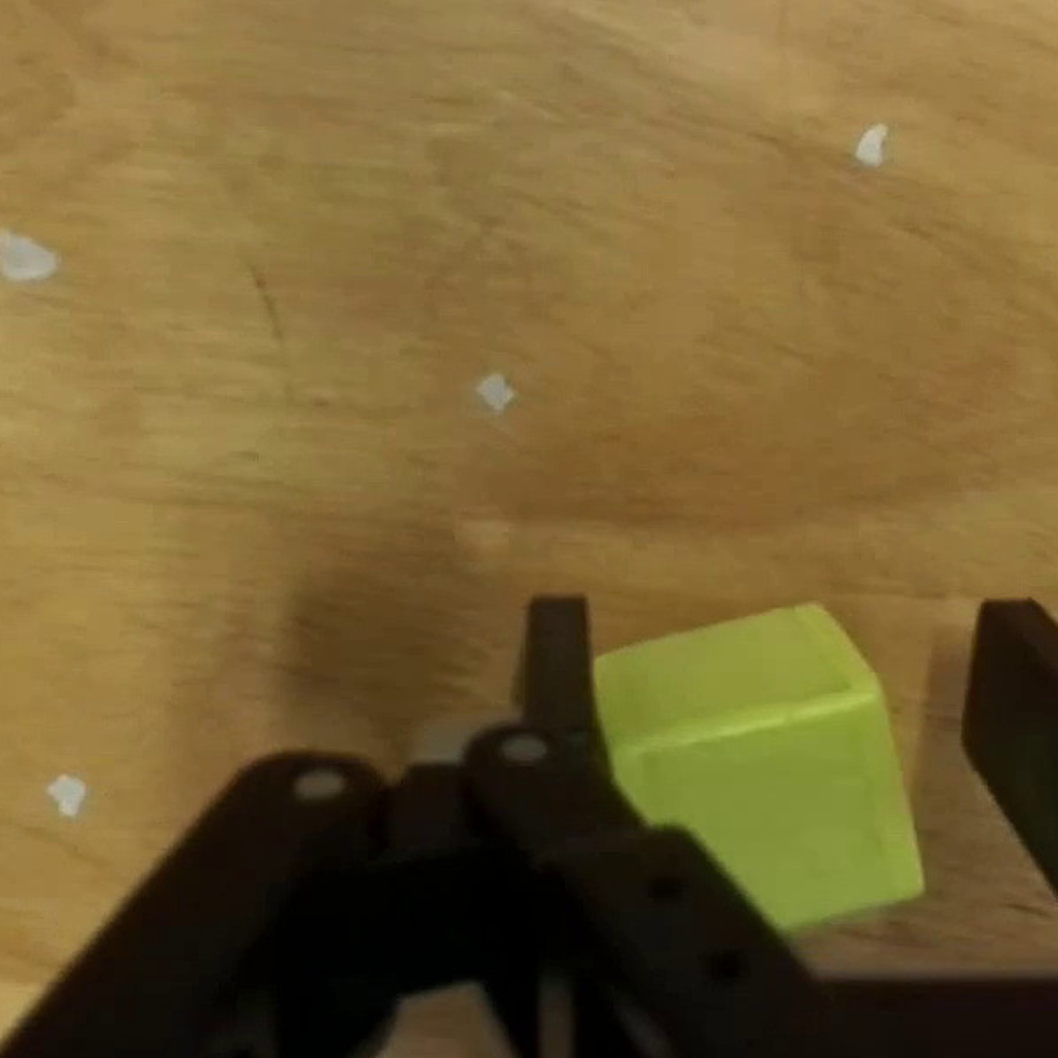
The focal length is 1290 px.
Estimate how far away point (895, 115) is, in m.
0.18
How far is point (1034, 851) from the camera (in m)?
0.15
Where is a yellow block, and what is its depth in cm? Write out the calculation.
Pixel: (742, 703)
Opposite edges: (720, 625), (796, 927)
Size in the image = sqrt((796 - 720)^2 + (927 - 625)^2) = 311 px
Real size: about 3.9 cm
Distance = focal length * real size / size in the image = 1290 * 3.9 / 311 = 16.2 cm
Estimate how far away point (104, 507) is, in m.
0.18
